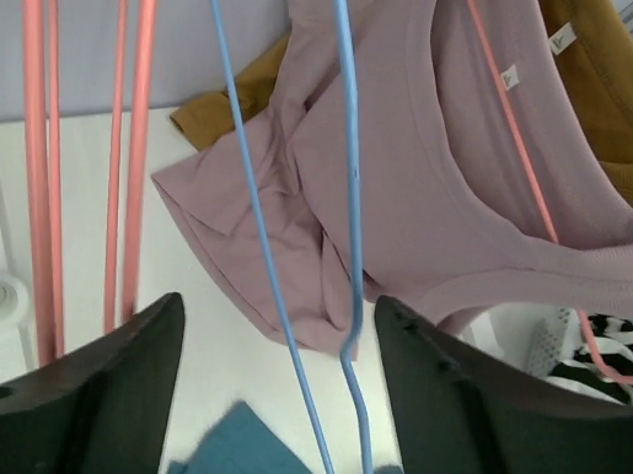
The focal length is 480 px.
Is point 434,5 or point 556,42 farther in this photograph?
point 434,5

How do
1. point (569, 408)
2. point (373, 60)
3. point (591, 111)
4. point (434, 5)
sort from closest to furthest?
1. point (569, 408)
2. point (591, 111)
3. point (434, 5)
4. point (373, 60)

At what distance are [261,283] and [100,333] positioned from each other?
0.565ft

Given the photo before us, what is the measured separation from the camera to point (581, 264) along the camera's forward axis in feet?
0.873

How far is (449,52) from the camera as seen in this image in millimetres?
334

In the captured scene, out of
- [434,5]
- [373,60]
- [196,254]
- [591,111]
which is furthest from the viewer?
[196,254]

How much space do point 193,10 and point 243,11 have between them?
0.050 metres

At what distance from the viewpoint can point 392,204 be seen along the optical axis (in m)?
0.407

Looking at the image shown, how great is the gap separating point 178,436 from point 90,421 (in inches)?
16.60

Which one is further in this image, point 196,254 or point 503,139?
point 196,254

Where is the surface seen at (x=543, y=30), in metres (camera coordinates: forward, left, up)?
(0.271, -0.125, 0.115)

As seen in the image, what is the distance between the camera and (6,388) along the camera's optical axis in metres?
0.072

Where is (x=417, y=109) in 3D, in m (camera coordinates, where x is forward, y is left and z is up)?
(0.360, -0.074, 0.094)

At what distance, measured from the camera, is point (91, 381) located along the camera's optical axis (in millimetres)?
77

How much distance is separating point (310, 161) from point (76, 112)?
269 millimetres

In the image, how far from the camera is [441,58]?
1.117 ft

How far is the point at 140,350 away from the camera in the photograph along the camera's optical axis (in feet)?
0.330

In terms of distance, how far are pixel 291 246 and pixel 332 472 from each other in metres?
0.240

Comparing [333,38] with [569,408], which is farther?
[333,38]

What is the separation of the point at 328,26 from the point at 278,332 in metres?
0.309

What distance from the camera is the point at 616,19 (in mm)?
268

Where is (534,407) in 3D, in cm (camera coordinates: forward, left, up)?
(6.4, -2.8, -2.2)

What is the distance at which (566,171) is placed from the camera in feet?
0.917
